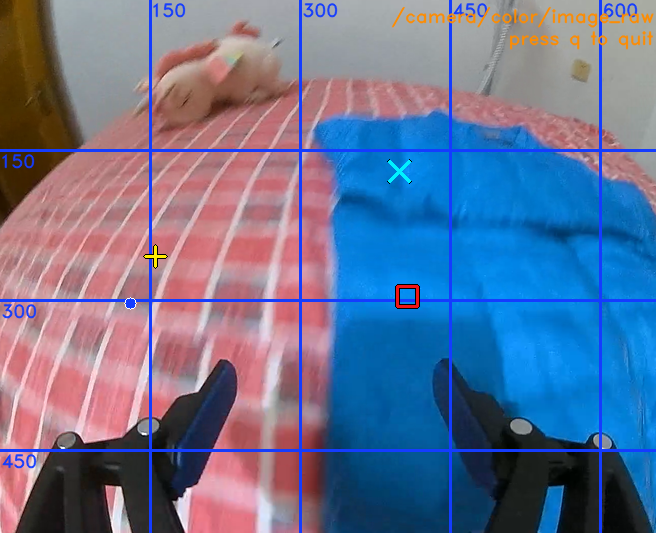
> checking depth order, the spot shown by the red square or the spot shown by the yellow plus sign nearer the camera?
the spot shown by the red square
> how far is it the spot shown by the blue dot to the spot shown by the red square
22.4 cm
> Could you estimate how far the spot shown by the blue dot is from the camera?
22.7 cm
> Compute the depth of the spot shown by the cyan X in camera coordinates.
28.1 cm
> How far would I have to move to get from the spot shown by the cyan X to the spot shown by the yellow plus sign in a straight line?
24.3 cm
